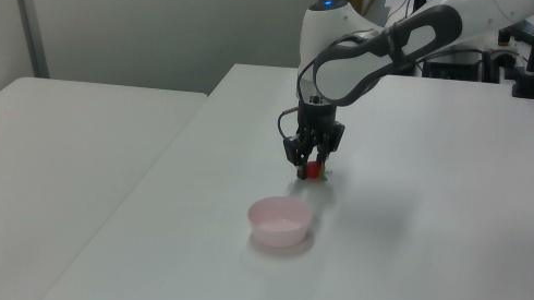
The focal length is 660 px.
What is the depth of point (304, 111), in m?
1.284
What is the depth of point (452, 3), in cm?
97.2
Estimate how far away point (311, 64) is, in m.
1.215
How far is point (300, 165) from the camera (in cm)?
136.1
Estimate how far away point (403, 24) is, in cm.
101.6
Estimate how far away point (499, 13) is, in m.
0.958
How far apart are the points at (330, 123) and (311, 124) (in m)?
0.039
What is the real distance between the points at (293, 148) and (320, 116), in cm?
8.4
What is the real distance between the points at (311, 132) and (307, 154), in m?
0.046
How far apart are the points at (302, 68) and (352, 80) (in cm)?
17.3
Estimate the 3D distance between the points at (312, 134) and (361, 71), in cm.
25.9
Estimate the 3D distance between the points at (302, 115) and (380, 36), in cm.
27.8
